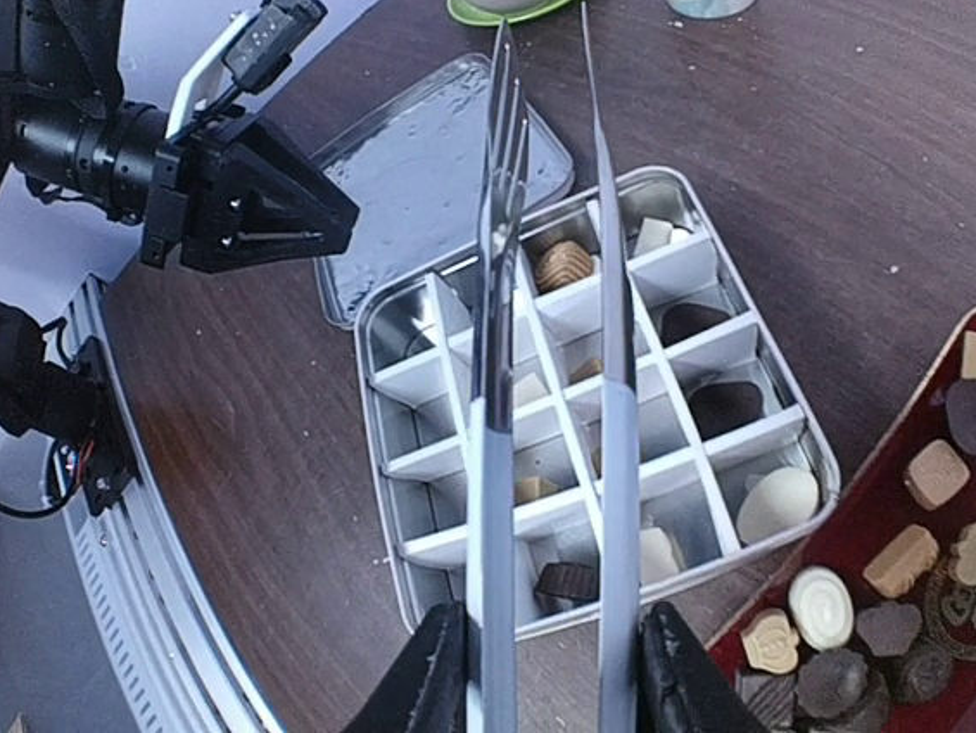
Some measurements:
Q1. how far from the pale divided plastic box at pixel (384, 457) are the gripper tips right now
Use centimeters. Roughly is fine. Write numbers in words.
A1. nineteen centimetres

